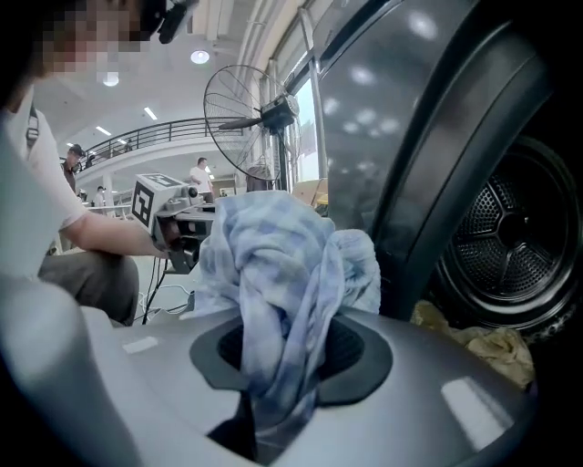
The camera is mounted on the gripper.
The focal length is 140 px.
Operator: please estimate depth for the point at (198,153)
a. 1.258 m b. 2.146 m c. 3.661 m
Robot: c
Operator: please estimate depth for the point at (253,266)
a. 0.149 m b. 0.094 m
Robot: b
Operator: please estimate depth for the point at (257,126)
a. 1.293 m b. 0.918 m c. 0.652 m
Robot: c
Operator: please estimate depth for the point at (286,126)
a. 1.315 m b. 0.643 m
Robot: b
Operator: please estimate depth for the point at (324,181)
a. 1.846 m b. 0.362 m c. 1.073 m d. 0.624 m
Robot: c
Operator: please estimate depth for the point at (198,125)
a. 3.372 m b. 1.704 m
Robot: a
